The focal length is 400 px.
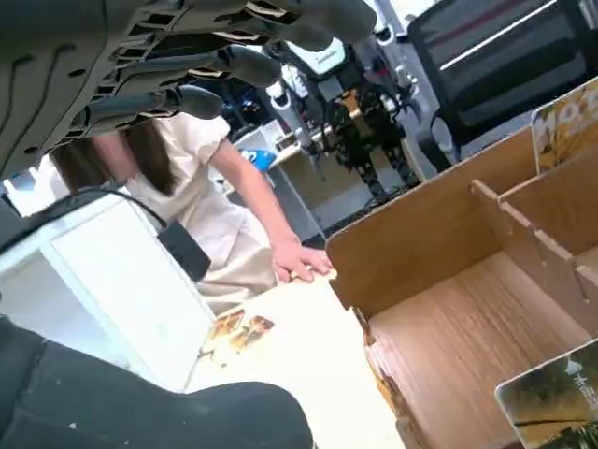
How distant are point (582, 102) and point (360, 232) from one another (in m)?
0.131

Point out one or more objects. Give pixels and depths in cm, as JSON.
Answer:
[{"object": "box", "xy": [448, 234], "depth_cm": 26.0}]

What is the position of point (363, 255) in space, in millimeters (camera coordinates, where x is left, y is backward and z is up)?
(-39, -255, -20)

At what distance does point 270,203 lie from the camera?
2.375 ft

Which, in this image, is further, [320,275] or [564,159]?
[320,275]

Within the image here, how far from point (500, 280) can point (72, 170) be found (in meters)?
0.748

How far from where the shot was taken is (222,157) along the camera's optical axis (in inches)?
31.10

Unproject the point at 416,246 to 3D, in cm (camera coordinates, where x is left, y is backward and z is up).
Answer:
(-7.3, -25.9, -1.4)

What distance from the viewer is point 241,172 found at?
0.768 meters

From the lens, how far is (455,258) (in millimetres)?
265

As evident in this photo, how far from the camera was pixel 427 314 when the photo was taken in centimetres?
25.3

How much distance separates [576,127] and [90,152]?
2.558ft

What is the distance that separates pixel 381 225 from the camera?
0.251 m

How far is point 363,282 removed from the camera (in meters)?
0.262

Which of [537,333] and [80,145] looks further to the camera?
[80,145]

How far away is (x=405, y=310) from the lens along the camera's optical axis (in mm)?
264

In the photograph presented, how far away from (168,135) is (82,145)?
0.167m
